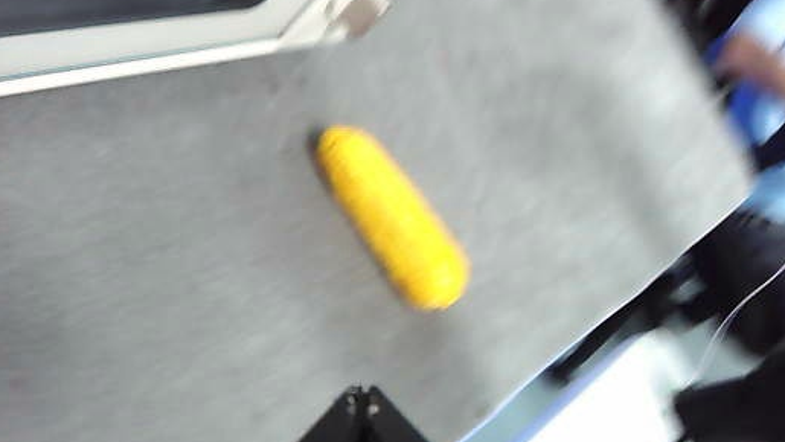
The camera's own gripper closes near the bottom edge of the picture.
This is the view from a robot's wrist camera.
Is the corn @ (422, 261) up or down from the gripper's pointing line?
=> You'd move down.
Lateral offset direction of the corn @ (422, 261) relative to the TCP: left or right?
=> Hmm, right.
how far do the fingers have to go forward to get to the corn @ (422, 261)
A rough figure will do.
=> 30 cm ahead.
